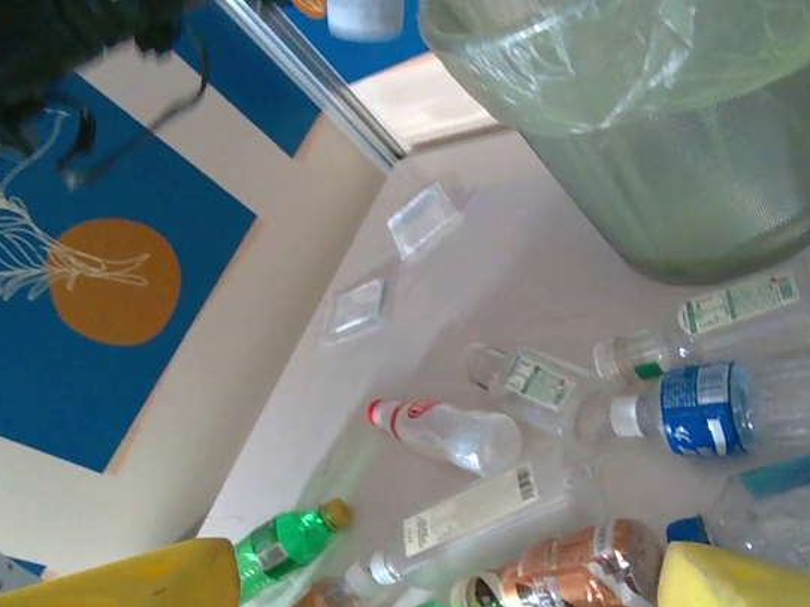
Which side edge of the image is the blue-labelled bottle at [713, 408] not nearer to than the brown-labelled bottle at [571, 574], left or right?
left

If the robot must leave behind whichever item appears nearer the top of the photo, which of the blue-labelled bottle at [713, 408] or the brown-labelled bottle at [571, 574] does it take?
the brown-labelled bottle

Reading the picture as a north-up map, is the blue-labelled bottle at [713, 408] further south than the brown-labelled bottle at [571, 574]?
no

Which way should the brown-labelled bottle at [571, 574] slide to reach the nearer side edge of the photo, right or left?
right

